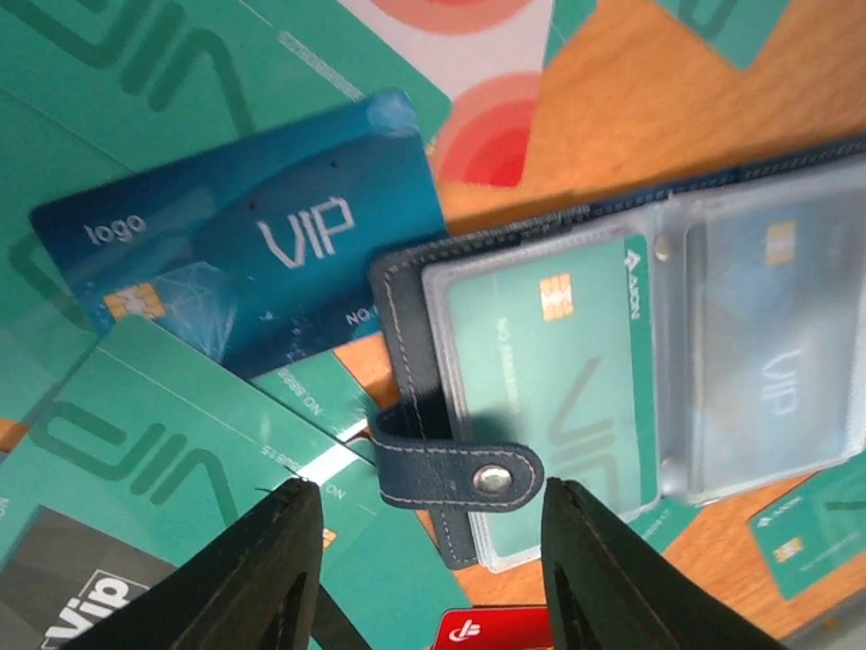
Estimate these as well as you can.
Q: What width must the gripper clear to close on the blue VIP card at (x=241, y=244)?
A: About 5.2cm across.
